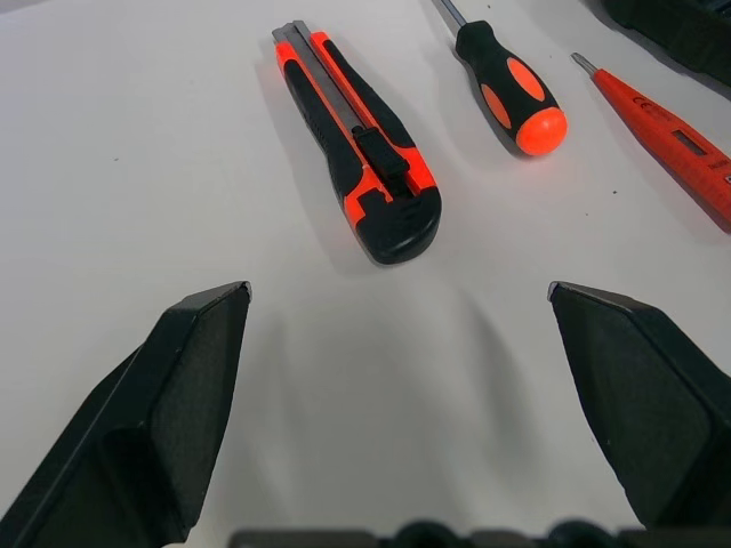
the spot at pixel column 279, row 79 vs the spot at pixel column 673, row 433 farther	the spot at pixel column 279, row 79
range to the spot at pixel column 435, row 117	210 mm
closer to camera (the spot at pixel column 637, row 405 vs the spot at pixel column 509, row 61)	the spot at pixel column 637, row 405
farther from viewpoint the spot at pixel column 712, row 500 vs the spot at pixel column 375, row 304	the spot at pixel column 375, row 304
